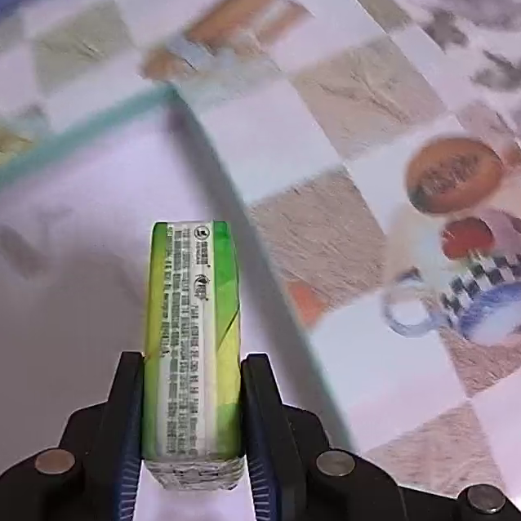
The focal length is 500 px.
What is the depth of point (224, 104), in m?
0.258
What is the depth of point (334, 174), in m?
0.229
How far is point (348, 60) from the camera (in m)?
0.249
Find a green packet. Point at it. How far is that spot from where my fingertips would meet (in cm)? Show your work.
Where the fingertips would meet: at (191, 373), depth ≈ 12.9 cm
Green packet: at (189, 358), depth ≈ 11.0 cm
Ahead = object depth - fingertip depth = 11.0 - 12.9 = -1.9 cm
Right of the fingertips ≈ -0.1 cm
Down from the fingertips ≈ -0.9 cm
Total distance = √(ahead² + right² + down²) = √((-1.9)² + (-0.1)² + (-0.9)²) = 2.1 cm
